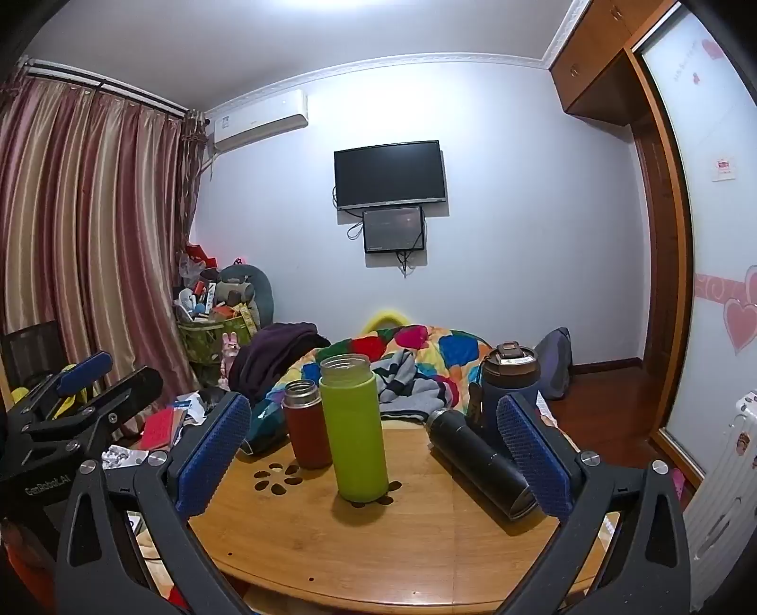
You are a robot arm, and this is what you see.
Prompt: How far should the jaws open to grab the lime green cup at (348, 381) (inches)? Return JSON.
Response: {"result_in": 2.3}

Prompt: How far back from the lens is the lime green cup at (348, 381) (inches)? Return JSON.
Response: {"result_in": 11.3}

